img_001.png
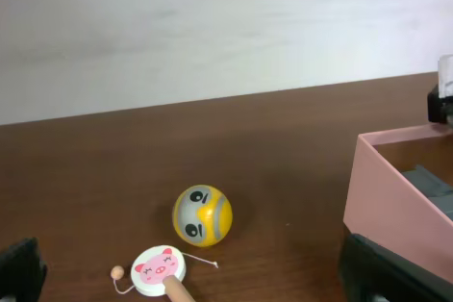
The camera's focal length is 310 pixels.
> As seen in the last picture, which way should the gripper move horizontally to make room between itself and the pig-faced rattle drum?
right
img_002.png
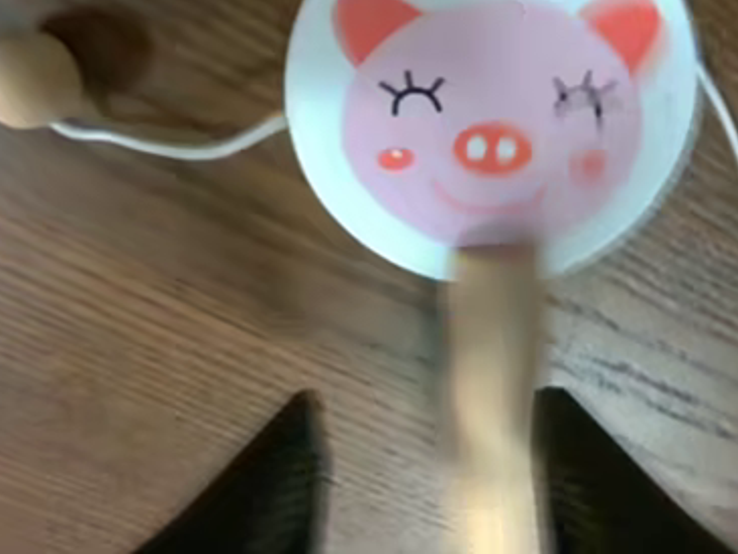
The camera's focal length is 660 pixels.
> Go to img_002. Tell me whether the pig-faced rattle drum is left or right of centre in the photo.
right
